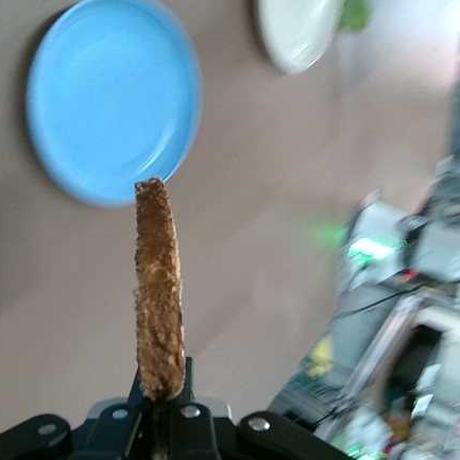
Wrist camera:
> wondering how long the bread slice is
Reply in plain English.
I'd put the bread slice at 8.0 cm.
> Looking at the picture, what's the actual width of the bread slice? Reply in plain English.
It's about 1.4 cm across.
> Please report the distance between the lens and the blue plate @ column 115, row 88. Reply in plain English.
Maybe 41.9 cm.
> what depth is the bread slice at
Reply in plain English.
Approximately 13.6 cm.
